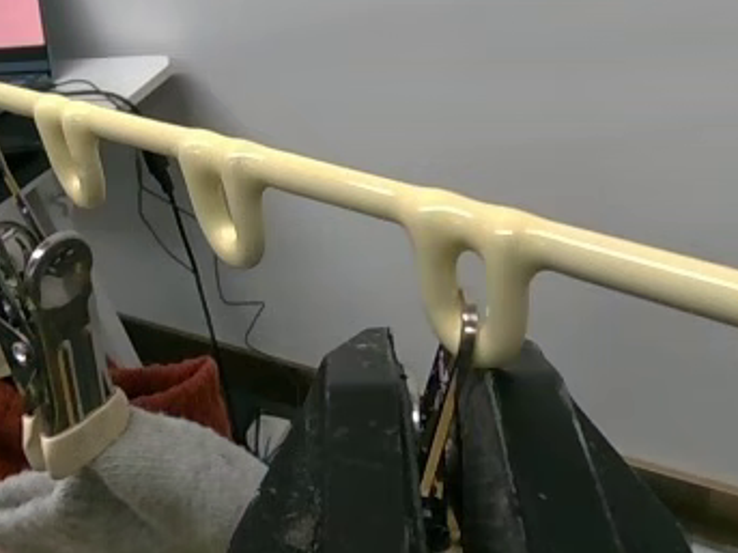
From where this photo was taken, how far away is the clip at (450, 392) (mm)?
It's 90 millimetres away.
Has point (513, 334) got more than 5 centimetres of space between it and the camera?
Yes.
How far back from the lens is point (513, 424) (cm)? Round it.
Maybe 8 centimetres.
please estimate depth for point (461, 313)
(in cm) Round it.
I'd say 9 centimetres.
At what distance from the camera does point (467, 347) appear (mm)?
Estimated at 86 millimetres.
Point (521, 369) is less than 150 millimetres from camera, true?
Yes.
